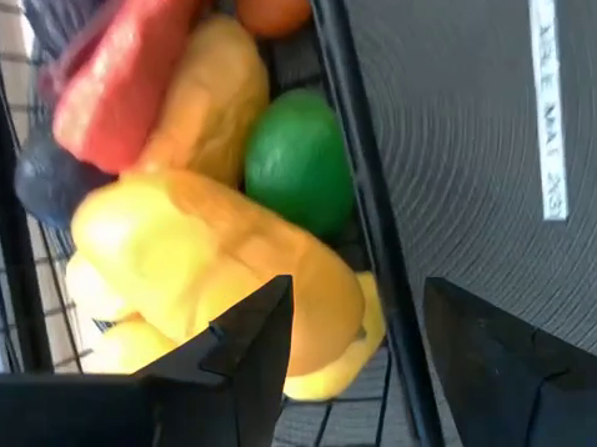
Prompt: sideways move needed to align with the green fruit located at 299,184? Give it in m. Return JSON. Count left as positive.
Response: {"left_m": 0.023}

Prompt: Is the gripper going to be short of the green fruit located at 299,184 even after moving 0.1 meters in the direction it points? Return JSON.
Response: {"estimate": false}

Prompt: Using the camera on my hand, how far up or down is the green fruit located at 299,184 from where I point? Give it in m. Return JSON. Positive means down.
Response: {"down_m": -0.013}

